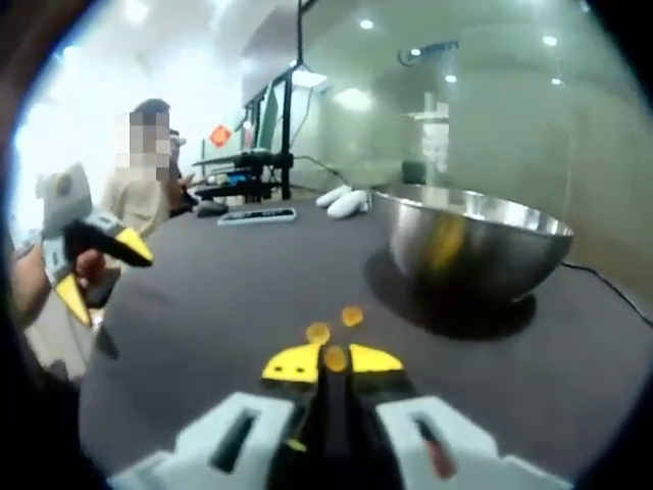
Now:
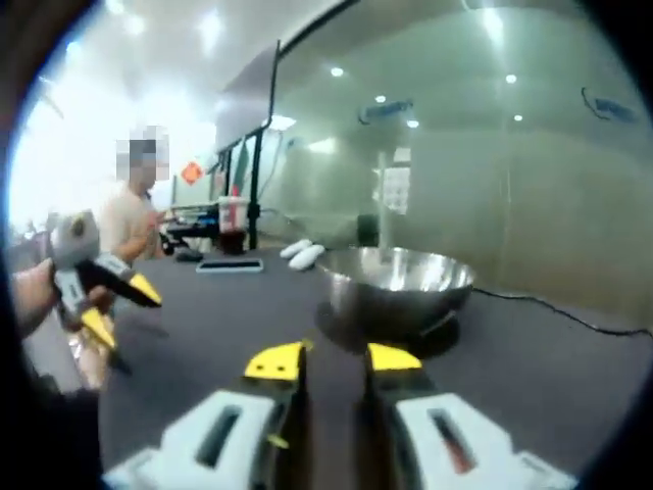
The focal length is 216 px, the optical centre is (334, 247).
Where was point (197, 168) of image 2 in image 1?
[226, 130]
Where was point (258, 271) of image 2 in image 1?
[291, 219]
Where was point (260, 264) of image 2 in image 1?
[293, 213]
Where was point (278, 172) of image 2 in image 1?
[310, 120]
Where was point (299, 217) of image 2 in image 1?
[336, 168]
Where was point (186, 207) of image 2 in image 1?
[210, 162]
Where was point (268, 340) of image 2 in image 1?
[304, 310]
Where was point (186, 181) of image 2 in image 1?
[214, 144]
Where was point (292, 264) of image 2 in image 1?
[330, 213]
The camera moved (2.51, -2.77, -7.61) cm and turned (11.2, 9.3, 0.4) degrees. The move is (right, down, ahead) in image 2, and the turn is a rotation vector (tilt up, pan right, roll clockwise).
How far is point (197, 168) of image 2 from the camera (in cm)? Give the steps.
Match in image 1: (226, 130)
Lens distortion: too large to triangulate
Depth by eye ≈ 313.3 cm
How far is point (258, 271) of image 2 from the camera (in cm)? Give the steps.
Match in image 1: (291, 219)
Lens distortion: small
Without the rotation = (291, 219) rotated by (-11.2, -9.3, -0.4) degrees = (253, 262)
Shift in y = 262 - 271 = -9 px, too small to triangulate
Depth by eye ≈ 48.7 cm
